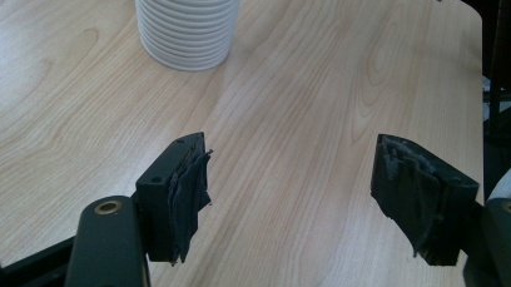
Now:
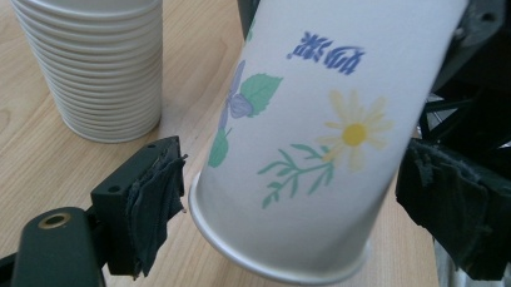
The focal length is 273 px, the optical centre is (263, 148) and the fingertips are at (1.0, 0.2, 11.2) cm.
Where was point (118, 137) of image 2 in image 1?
[190, 65]
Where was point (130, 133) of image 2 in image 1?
[201, 63]
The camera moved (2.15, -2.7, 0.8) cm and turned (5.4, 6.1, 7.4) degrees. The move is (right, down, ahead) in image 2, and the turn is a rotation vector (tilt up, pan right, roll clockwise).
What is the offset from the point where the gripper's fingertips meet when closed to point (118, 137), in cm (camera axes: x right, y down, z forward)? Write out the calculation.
In image 1: (190, 65)
Lens distortion: small
Without the rotation = (190, 65) rotated by (-5.4, -6.1, -7.4) degrees = (151, 102)
Shift in y = 102 - 137 = -35 px
Pixels from centre = 102 - 148 = -46 px
Depth = (focal length * move down - pixels from centre * move ahead) / shift = (273 * (-2.7) - (-46) * 0.8) / (-35) = (-737.1 - (-36.8)) / (-35) = -700.3 / (-35) = 20.0 cm
Right of the camera = (x - centre x) * depth / focal length = (118 - 263) * 20.0 / 273 = -10.6 cm
Down from the camera = (y - centre y) * depth / focal length = (137 - 148) * 20.0 / 273 = -0.8 cm
From the fingertips = (right, down, depth) - fingertips = (-10.6, -0.8, 20.0) - (1.0, 0.2, 11.2) = (-11.6, -1.0, 8.8) cm
Between the fingers? no
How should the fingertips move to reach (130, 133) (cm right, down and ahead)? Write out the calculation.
In image 1: (201, 63)
Lens distortion: small
Without the rotation = (201, 63) rotated by (-5.4, -6.1, -7.4) degrees = (162, 99)
Shift in y = 99 - 133 = -34 px
Pixels from centre = 99 - 148 = -49 px
Depth = (focal length * move down - pixels from centre * move ahead) / shift = (273 * (-2.7) - (-49) * 0.8) / (-34) = (-737.1 - (-39.2)) / (-34) = -697.9 / (-34) = 20.5 cm
Right of the camera = (x - centre x) * depth / focal length = (130 - 263) * 20.5 / 273 = -10.0 cm
Down from the camera = (y - centre y) * depth / focal length = (133 - 148) * 20.5 / 273 = -1.1 cm
From the fingertips = (right, down, depth) - fingertips = (-10.0, -1.1, 20.5) - (1.0, 0.2, 11.2) = (-11.0, -1.3, 9.3) cm
Between the fingers? no
